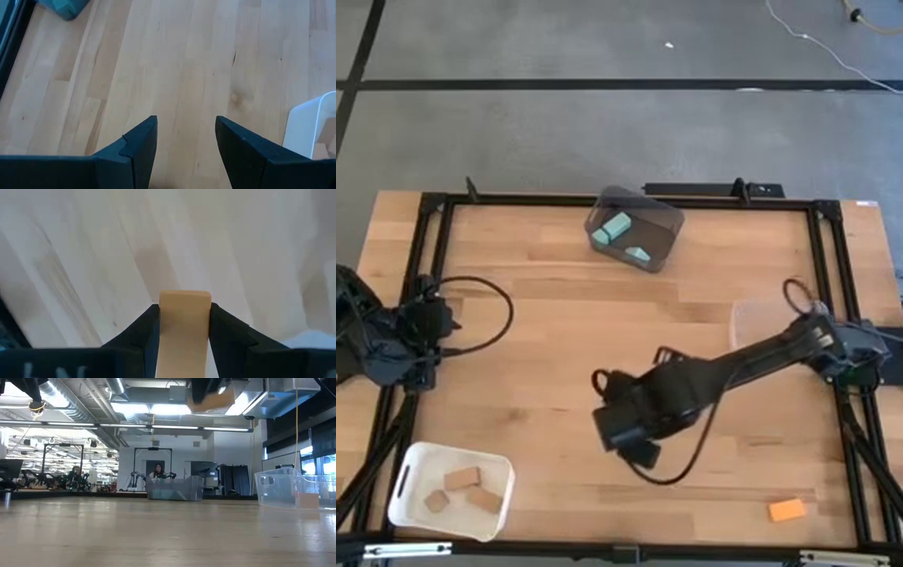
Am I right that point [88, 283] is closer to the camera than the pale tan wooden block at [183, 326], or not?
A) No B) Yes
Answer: A
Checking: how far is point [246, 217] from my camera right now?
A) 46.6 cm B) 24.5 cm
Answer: B
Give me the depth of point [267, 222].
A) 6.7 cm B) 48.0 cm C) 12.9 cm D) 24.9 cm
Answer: D
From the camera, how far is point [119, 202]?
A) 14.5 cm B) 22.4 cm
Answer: B
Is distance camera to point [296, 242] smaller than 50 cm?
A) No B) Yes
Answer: B
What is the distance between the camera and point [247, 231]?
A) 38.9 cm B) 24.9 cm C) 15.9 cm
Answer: B
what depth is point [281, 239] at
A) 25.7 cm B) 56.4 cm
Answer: A
